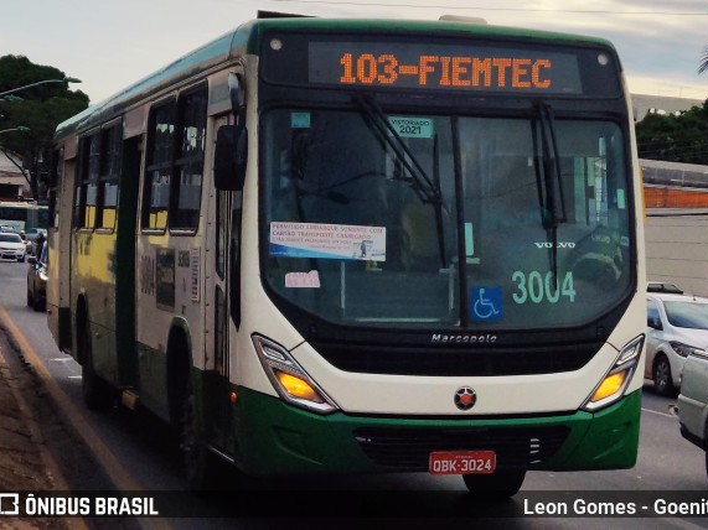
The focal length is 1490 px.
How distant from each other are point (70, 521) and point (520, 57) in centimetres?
420

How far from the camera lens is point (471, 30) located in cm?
913

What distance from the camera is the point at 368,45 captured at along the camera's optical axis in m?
8.97

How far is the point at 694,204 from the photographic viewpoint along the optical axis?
53.2 metres

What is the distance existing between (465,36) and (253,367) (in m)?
2.43

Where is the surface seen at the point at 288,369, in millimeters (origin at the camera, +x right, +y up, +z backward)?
(-374, -596, -8457)

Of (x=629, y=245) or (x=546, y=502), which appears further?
(x=546, y=502)

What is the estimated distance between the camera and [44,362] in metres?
22.2

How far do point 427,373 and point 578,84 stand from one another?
6.82 ft

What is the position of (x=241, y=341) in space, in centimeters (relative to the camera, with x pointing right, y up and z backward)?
(-65, -44, -862)

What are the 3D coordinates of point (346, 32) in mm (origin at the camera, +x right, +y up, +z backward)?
(-45, 1404, -8977)

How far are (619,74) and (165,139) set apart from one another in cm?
392

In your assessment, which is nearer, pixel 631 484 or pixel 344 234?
pixel 344 234

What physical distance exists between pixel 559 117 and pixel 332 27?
148 cm

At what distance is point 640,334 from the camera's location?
9.02 meters

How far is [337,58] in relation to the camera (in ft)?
29.2

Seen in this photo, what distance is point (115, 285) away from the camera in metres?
13.4

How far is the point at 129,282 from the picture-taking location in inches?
524

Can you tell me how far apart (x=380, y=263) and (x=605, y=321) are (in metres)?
1.42

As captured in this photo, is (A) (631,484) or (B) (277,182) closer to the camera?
(B) (277,182)

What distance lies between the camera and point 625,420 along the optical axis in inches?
353
